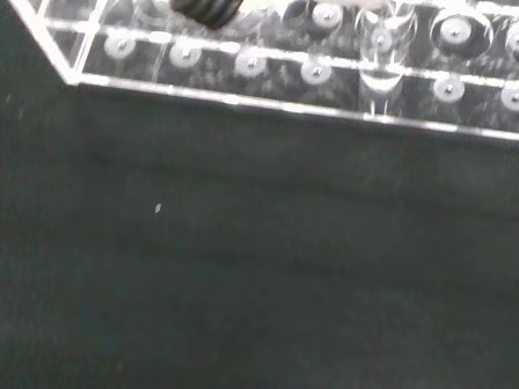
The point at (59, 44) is 16 millimeters above the table.
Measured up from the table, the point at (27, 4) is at 39 millimeters.
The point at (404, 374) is 0 millimeters above the table.
